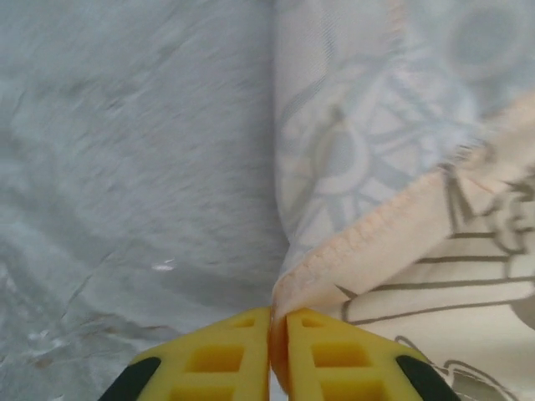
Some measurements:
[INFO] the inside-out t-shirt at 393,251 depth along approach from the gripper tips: 1.8 cm.
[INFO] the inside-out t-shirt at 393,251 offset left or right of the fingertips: Right by 3.7 cm.
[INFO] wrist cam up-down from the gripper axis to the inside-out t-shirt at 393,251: Up by 1.3 cm.
